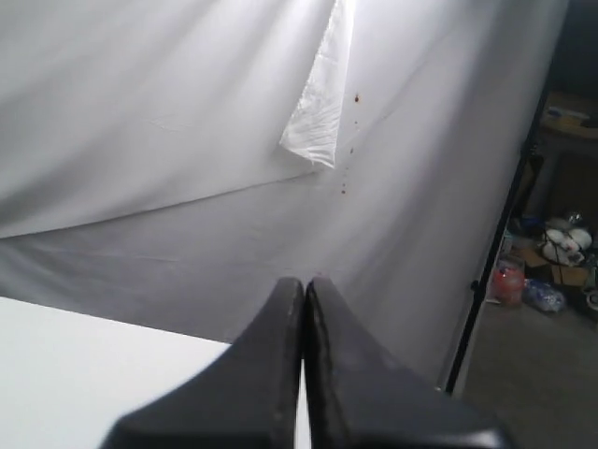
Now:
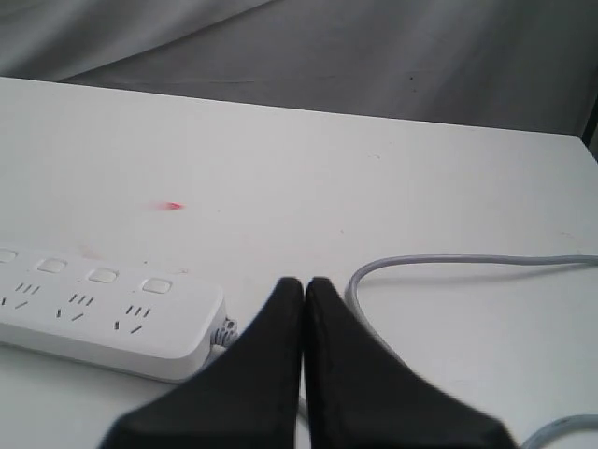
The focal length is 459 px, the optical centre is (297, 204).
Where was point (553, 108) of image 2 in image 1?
[436, 311]
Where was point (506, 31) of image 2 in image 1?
[397, 245]
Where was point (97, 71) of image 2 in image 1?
[21, 237]
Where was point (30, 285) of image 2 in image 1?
out of view
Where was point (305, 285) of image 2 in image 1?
on the gripper
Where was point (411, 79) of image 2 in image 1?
[319, 273]
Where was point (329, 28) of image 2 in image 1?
[250, 225]
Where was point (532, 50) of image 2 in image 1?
[417, 262]
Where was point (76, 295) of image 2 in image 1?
out of view
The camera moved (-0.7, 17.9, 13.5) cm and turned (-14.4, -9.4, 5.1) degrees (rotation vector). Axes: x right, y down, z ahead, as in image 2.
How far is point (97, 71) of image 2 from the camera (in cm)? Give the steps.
Same point in image 1: (21, 237)
Lens distortion: small
With the camera's turn undone = (21, 237) rotated by (14.4, 9.4, -5.1) degrees = (112, 142)
Parallax in y = 142 − 71 = 71 px
Pixels from centre = 142 − 204 = -62 px
Depth = (focal length × move down − pixels from centre × move ahead) ÷ parallax = (459 × 17.9 − (-62) × 13.5) ÷ 71 = (8216.1 − (-837)) ÷ 71 = 9053.1 ÷ 71 = 127.5 cm
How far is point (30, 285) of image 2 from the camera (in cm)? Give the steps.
Same point in image 1: out of view, so can't triangulate
Depth by eye ≈ 32.3 cm
